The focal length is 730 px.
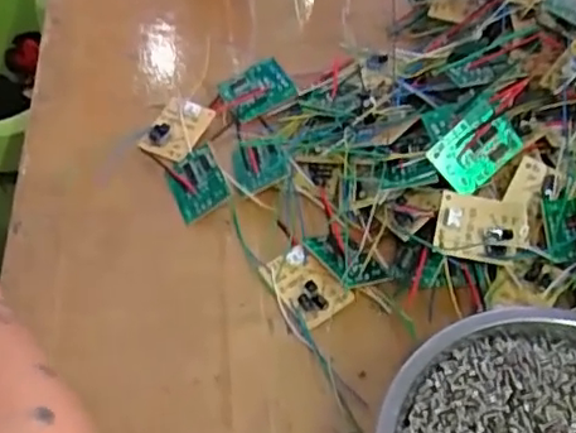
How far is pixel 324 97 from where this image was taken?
397mm

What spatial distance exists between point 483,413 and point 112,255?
191 millimetres

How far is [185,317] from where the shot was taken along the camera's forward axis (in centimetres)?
34.4

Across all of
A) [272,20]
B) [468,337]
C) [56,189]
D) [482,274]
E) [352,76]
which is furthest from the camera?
[272,20]

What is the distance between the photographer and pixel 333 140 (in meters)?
0.390

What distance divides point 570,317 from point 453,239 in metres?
0.063

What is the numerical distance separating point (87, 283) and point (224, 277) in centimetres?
6.6

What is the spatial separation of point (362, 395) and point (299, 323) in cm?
4.5

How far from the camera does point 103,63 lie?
18.45 inches

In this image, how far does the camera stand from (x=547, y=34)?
0.396 metres

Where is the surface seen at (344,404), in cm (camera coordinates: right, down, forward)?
(2.5, 8.2, 31.9)

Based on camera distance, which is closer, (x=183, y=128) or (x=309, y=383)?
(x=309, y=383)

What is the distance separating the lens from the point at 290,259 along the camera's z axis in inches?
14.07

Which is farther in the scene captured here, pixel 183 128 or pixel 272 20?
pixel 272 20

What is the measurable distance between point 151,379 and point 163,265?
0.201ft

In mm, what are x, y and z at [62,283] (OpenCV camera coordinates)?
(-108, 32, 352)

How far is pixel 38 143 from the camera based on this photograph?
40.6cm

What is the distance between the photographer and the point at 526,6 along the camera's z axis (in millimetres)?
415

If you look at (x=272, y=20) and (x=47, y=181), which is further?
(x=272, y=20)

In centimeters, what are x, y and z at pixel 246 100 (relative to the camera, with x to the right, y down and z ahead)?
(-2.4, -6.8, 42.8)

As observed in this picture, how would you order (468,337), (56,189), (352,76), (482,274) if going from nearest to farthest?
(468,337) → (482,274) → (56,189) → (352,76)

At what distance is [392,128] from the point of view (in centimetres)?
38.5

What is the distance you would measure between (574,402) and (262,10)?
0.341 m
